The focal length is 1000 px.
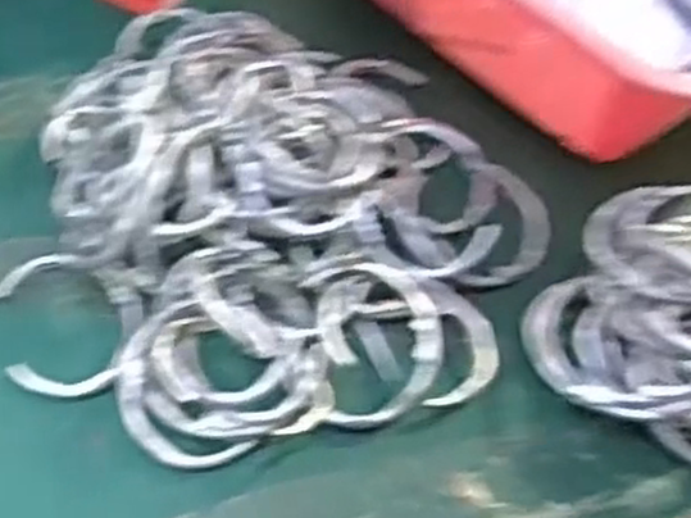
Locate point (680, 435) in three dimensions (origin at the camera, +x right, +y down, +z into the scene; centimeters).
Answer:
(11.8, 6.5, 41.8)

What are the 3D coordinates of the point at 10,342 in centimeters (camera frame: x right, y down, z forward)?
(-13.3, 3.4, 38.2)

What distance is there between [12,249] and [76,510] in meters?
0.120

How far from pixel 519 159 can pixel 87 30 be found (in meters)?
0.225

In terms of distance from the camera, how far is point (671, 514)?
15.93 inches

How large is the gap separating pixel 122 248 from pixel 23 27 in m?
0.183

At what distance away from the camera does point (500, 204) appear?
47.4 centimetres

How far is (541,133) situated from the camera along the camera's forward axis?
510 mm

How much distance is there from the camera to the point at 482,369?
41.9cm

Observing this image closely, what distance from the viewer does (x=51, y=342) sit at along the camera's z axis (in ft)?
1.266

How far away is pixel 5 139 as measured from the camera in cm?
44.0

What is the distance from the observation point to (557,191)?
52.2 centimetres

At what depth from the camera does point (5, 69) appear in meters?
0.476

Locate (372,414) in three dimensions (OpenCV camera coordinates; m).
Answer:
(0.008, 0.059, 0.397)

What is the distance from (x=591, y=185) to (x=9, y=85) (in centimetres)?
28.2

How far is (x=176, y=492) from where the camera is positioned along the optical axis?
366 mm
